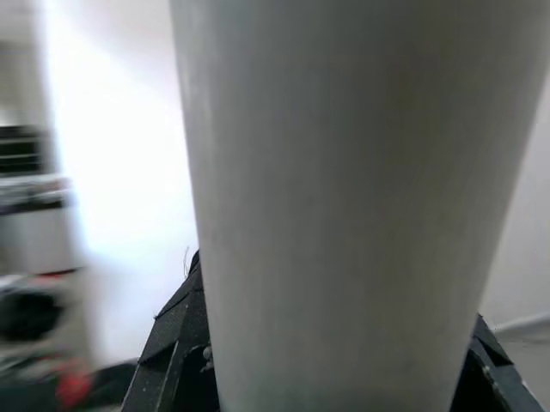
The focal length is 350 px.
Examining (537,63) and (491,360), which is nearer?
(537,63)

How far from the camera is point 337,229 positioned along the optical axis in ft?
0.165

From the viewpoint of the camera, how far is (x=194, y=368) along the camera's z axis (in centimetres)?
6.1

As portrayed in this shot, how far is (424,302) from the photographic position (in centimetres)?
5.4

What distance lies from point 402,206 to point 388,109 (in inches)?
0.53

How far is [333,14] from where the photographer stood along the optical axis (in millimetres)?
42

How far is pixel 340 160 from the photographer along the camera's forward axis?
4.7 centimetres

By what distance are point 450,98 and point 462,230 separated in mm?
20

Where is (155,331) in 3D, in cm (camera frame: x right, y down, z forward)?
(-2.3, 2.5, 6.7)

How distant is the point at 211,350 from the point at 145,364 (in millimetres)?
12

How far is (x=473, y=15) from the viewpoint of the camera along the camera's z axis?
0.041m

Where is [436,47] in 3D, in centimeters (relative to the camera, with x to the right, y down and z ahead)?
(2.0, -1.9, 4.2)

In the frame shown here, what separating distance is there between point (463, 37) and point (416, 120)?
1.1 cm

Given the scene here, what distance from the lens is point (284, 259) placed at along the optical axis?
0.053 metres

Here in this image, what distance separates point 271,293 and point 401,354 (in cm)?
2.4

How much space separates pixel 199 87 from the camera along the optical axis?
0.170 feet

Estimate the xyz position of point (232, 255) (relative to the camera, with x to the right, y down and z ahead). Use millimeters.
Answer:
(-7, 9, 57)

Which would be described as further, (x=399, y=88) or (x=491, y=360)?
(x=491, y=360)

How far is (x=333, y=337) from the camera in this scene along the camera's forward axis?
5.5cm

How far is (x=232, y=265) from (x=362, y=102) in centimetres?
3.2
